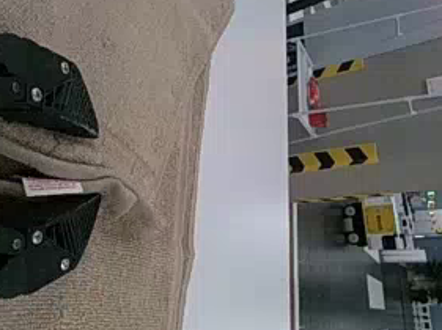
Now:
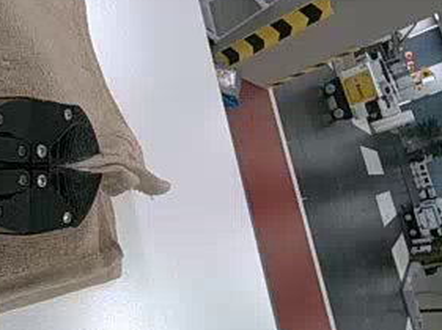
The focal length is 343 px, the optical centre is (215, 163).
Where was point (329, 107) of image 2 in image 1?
[345, 228]
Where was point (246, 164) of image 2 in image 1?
hidden
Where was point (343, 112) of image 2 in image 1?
[358, 238]
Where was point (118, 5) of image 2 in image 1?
[230, 260]
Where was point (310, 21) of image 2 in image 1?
[354, 162]
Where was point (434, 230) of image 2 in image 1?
out of view
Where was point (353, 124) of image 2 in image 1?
[364, 251]
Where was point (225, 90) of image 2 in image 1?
hidden
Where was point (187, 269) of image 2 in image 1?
out of view
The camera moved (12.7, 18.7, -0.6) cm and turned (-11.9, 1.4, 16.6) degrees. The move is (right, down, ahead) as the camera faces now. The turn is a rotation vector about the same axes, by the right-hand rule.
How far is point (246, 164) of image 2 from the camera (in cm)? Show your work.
Match in image 1: hidden, so can't triangulate
Depth by eye: about 246.7 cm
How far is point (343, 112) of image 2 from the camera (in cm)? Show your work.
Match in image 1: (358, 238)
Lens distortion: small
With the camera's turn undone = (358, 238) rotated by (11.9, -1.4, -16.6) degrees = (352, 125)
Parallax in y = 125 - 112 = 13 px
Pixels from centre = 125 - 163 = -38 px
Depth = (focal length * move down - pixels from centre * move ahead) / parallax = (343 * 18.7 - (-38) * (-0.6)) / 13 = (6414.1 - 22.8) / 13 = 6391.3 / 13 = 491.6 cm
